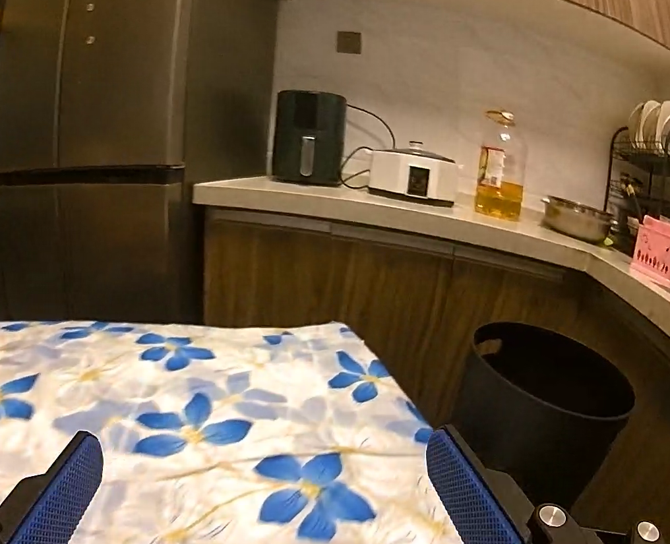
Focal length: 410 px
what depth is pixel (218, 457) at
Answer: 28.7 centimeters.
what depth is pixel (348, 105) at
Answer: 136.3 centimeters.
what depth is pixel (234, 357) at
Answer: 47.2 centimeters.
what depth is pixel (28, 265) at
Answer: 95.1 centimeters.
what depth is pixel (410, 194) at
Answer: 109.5 centimeters.
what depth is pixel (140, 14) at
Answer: 71.5 centimeters.
